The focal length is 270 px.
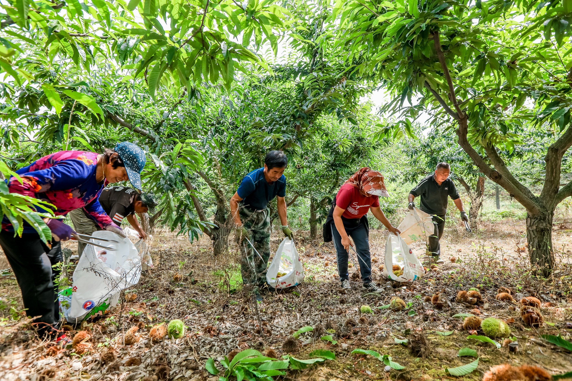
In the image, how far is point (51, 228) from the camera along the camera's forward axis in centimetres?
161

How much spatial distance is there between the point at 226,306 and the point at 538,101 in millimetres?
3292

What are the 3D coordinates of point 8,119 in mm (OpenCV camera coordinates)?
(-3297, -840, 3113)

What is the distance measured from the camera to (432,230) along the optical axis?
3887 millimetres

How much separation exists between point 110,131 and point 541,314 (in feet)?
16.5

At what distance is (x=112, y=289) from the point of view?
2020 millimetres

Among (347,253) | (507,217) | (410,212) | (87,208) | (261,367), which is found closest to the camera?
(261,367)

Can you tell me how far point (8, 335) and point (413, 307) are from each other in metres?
2.75

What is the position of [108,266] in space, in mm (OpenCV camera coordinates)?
(-1432, 616, 2107)

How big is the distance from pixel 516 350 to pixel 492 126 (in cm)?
211

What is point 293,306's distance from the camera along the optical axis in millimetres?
2527

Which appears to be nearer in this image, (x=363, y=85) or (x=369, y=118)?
(x=363, y=85)

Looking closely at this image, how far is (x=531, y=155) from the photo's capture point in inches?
327

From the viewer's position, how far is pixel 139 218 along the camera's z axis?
5982 mm

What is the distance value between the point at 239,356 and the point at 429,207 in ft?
12.2

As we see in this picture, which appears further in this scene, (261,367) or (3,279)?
(3,279)

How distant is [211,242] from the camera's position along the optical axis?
495 cm

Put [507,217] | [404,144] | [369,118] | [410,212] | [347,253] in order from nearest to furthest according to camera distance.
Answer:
[347,253], [410,212], [369,118], [404,144], [507,217]

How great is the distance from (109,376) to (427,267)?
3.75 meters

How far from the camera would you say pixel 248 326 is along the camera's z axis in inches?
84.1

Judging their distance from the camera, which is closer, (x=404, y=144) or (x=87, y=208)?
(x=87, y=208)

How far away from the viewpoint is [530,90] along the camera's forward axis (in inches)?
83.4

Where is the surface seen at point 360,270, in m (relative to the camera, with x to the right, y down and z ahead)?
(0.84, 0.91, 3.02)
